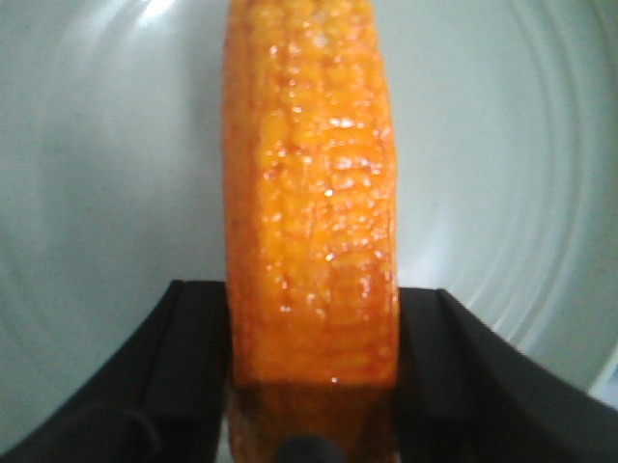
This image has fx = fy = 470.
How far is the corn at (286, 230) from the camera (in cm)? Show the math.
True size: about 3.4 cm
Edge pixels: (226, 232), (394, 229)
Size in pixels = sqrt((394 - 226)^2 + (232 - 229)^2) = 168 px
Distance = focal length * true size / size in pixels = 470 * 3.4 / 168 = 9.5 cm
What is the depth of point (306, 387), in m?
0.092
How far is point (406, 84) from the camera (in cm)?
14.3
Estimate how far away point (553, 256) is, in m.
0.144
